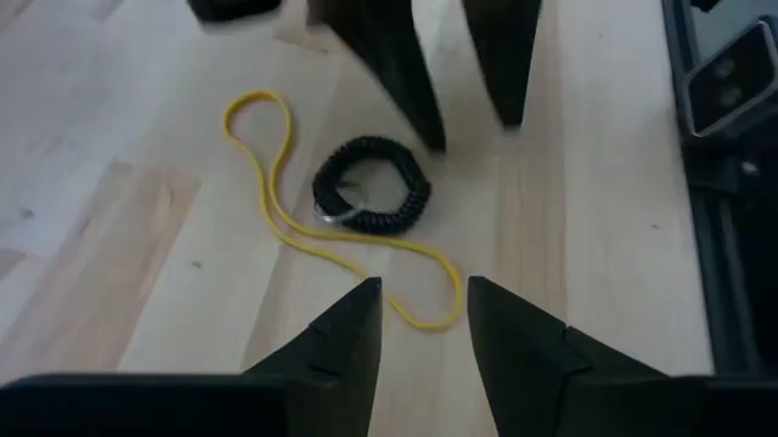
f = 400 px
Tell me the sideways offset of the black coil relative to the end effector. Tell me briefly. Answer: Looks like 2.2 cm to the left.
How far up or down in the gripper frame must the TCP shift to be aligned with the black coil? Answer in a sentence. Answer: I'd say 2.7 cm up.
